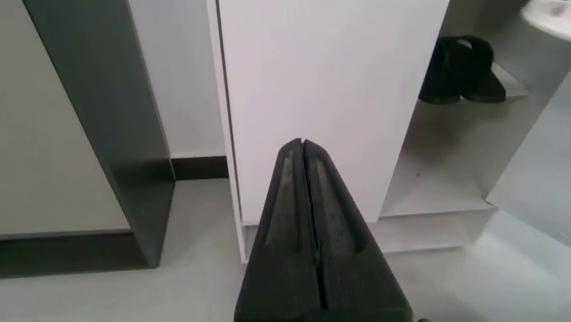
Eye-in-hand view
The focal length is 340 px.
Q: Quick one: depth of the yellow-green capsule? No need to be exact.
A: I don't see a yellow-green capsule.
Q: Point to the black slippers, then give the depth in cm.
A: (x=469, y=69), 57 cm
